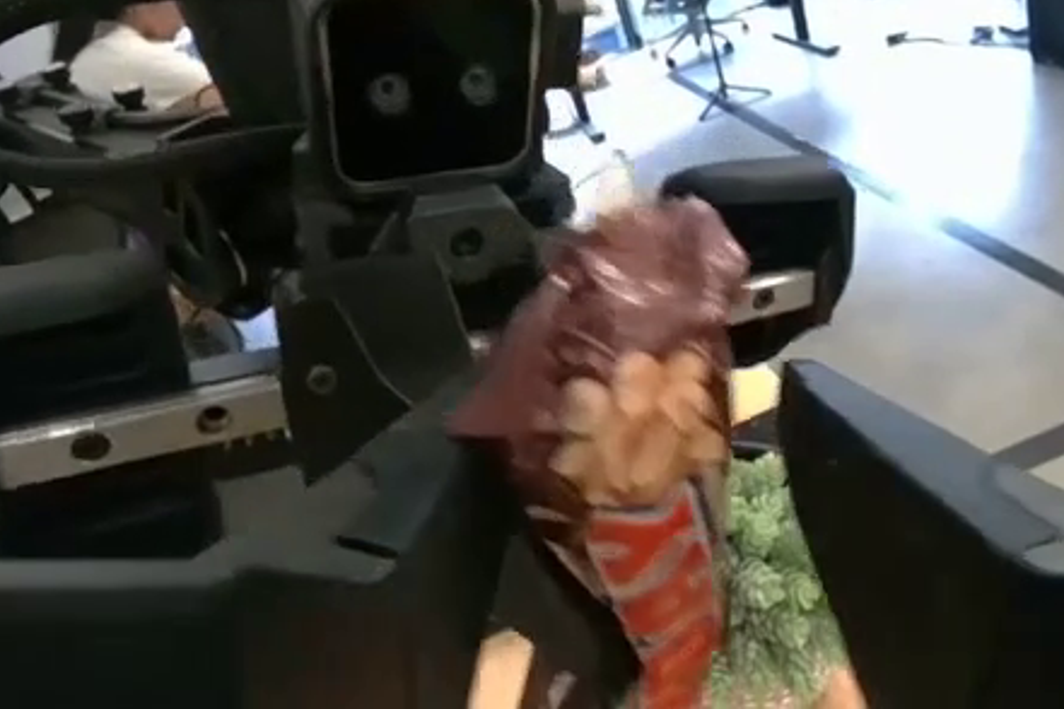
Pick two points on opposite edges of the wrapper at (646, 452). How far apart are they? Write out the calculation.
Real size: about 2.5 cm
Endpoints: (499, 443), (727, 458)
Size in pixels = sqrt((727 - 499)^2 + (458 - 443)^2) = 228 px
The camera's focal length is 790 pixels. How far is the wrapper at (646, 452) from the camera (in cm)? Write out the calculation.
Depth = focal length * real size / size in pixels = 790 * 2.5 / 228 = 8.7 cm
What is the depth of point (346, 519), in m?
0.063
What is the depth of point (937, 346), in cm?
198.4
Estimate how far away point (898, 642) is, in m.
0.078
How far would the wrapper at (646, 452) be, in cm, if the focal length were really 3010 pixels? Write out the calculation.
Depth = focal length * real size / size in pixels = 3010 * 2.5 / 228 = 33.0 cm
